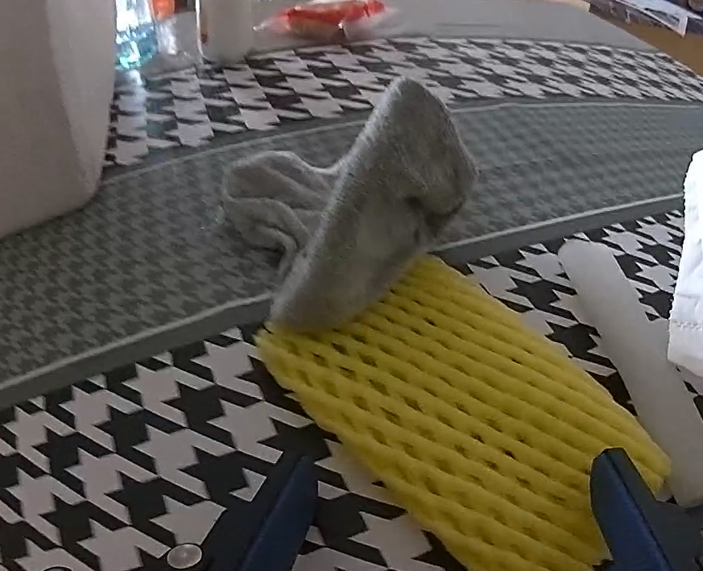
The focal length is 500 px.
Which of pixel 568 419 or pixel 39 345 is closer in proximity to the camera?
pixel 568 419

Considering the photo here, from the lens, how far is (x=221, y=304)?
166mm

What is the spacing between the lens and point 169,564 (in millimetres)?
74

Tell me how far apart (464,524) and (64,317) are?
15.3cm

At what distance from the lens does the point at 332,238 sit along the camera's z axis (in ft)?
0.43

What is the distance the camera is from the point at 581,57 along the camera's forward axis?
14.74 inches

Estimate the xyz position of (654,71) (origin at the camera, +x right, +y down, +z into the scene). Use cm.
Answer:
(28.2, -22.0, 38.7)

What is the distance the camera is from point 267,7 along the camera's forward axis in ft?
1.39

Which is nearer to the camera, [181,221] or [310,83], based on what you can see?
[181,221]

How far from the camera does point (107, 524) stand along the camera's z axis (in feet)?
0.37

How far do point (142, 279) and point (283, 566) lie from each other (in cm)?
12.2

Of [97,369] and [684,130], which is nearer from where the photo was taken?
[97,369]

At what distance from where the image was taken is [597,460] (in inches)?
3.97

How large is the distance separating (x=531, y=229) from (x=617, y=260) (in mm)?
40

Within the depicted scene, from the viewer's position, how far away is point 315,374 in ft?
0.44

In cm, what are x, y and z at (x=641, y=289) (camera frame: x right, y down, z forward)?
(11.6, 0.0, 17.6)

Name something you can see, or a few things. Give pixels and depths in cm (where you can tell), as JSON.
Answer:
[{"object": "smooth white foam stick", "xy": [643, 363], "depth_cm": 14.0}, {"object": "yellow foam net", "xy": [449, 403]}, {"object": "limp grey cloth", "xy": [361, 218], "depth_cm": 13.0}, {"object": "houndstooth bench", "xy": [6, 492]}]

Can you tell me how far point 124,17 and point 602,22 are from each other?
0.53 m
